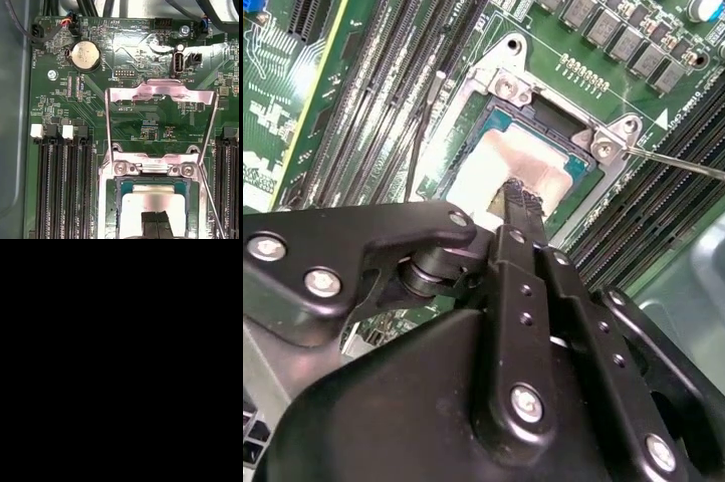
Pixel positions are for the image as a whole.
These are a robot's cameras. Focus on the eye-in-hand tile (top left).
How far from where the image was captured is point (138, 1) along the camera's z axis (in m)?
0.201

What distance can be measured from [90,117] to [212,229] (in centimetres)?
11.6

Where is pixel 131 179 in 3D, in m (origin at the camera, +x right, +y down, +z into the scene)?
(0.008, 0.041, 0.179)

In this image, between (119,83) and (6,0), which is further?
(119,83)

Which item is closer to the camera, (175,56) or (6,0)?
(6,0)

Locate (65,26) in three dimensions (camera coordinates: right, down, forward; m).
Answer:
(-0.039, -0.068, 0.190)

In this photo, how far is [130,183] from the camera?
0.178 metres

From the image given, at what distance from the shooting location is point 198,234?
177 millimetres

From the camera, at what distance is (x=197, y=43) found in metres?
0.184

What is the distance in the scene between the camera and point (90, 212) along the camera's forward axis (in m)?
0.183

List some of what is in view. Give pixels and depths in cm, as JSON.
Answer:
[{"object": "cpu", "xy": [152, 193], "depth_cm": 17.4}]

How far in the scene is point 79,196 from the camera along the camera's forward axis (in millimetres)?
184

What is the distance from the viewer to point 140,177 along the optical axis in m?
0.179

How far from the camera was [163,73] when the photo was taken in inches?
7.25

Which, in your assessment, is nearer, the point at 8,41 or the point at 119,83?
the point at 8,41

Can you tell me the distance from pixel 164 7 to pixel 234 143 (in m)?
0.117

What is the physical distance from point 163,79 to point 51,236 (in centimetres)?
13.5

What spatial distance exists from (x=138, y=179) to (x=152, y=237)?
64 mm
